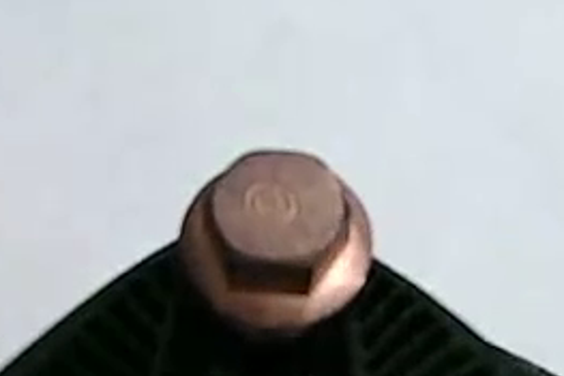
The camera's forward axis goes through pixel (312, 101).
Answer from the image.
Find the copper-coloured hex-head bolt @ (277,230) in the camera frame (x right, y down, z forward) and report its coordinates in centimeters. (-0.5, 1.6, 11.7)
